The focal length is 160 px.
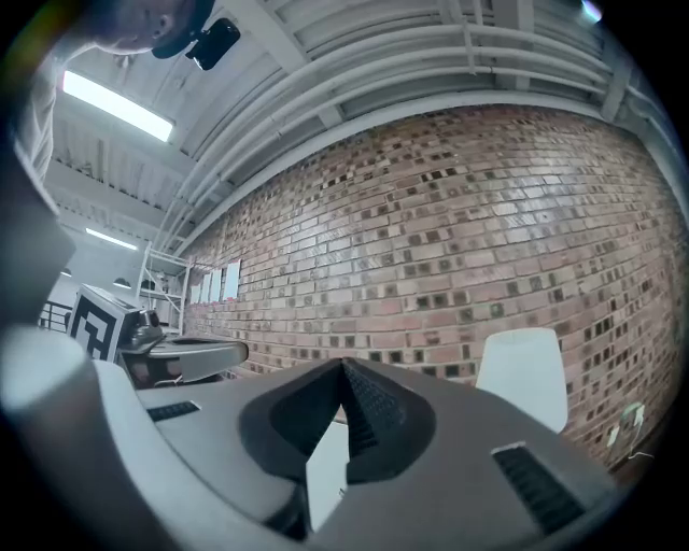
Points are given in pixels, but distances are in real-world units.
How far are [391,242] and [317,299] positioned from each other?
0.391m

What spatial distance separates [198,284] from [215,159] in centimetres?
129.0

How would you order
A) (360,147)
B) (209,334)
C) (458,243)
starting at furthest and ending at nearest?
(209,334), (360,147), (458,243)

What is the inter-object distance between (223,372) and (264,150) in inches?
75.82

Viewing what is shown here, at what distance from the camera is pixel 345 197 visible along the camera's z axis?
0.765 metres

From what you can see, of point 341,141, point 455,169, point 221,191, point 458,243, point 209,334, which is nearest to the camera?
point 458,243

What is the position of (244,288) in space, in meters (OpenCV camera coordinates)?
(-0.637, 0.089, 0.956)

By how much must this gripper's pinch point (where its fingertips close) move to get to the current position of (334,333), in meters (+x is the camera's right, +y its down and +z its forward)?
(-0.030, 0.179, 0.522)

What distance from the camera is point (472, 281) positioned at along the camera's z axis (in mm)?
455

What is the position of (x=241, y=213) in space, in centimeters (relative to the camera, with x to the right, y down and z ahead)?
(-89.3, -54.1, 124.3)

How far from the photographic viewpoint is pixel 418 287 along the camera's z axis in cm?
53.2

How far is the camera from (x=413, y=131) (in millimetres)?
683

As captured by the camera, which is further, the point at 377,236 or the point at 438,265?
the point at 377,236

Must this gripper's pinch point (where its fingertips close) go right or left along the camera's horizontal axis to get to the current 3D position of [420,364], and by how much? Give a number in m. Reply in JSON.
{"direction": "right", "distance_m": 0.261}

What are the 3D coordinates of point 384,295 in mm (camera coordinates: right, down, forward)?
(150, 74, 577)

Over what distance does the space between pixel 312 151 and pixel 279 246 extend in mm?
767

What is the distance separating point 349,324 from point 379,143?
964mm

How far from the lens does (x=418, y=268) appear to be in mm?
546

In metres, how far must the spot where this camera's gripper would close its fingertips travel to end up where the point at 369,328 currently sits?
0.498

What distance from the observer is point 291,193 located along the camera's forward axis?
3.189ft

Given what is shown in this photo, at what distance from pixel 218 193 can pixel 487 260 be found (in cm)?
245.6

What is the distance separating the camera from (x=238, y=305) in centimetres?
95.5

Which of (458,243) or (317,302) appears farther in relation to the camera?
(317,302)

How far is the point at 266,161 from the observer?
1.345 metres

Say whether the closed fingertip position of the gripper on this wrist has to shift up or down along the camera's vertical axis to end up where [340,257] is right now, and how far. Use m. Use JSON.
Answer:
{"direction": "up", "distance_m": 0.128}

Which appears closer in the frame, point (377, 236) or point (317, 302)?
point (377, 236)

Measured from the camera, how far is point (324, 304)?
2.220 ft
